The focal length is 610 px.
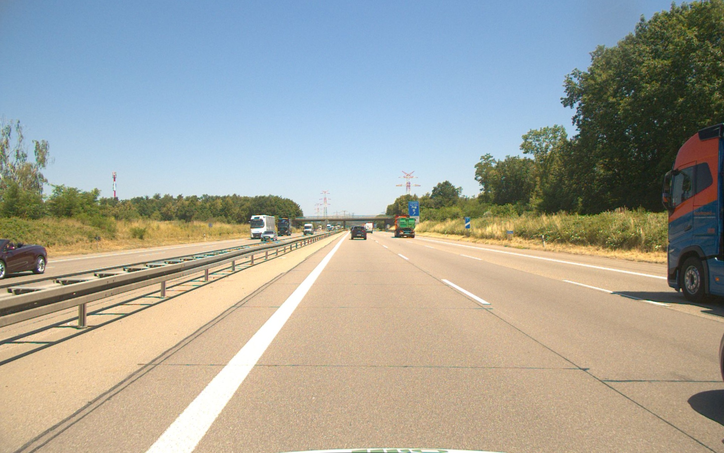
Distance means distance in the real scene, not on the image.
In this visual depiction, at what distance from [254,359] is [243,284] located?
9249 mm

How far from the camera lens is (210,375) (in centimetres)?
635

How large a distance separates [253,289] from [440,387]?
9.62 meters

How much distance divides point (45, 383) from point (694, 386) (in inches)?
252

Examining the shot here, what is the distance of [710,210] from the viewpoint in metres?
12.9

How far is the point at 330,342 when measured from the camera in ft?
26.7

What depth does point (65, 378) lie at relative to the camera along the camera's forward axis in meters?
6.14

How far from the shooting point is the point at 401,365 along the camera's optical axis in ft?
22.3

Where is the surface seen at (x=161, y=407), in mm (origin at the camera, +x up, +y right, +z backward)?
(-1511, -1777, -5241)

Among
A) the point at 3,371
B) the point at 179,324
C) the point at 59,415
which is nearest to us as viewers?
the point at 59,415

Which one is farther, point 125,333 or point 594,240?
point 594,240

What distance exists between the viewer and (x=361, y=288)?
15.2 meters

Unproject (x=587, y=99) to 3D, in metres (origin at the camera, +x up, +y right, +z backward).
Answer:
(11.69, 21.90, -60.80)

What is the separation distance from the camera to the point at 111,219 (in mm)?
69484

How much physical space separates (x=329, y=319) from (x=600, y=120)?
55.8 metres

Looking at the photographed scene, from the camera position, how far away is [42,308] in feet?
24.1

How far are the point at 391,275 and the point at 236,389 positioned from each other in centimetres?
1383

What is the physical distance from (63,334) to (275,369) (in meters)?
4.04

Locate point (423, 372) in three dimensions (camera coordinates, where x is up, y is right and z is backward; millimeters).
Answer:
(-1526, 592, -6511)

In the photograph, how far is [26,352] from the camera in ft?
24.9

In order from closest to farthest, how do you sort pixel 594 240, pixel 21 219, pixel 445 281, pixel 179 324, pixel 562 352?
pixel 562 352
pixel 179 324
pixel 445 281
pixel 594 240
pixel 21 219

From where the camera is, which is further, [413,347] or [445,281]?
[445,281]

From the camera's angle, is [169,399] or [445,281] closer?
[169,399]
